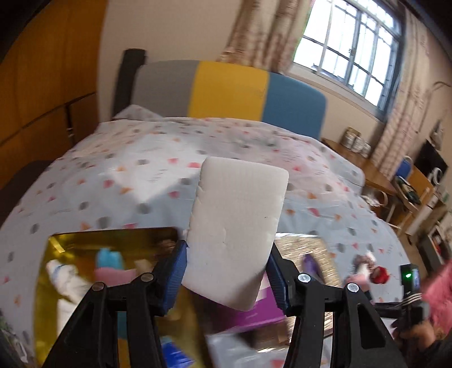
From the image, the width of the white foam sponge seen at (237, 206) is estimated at 5.6 centimeters.
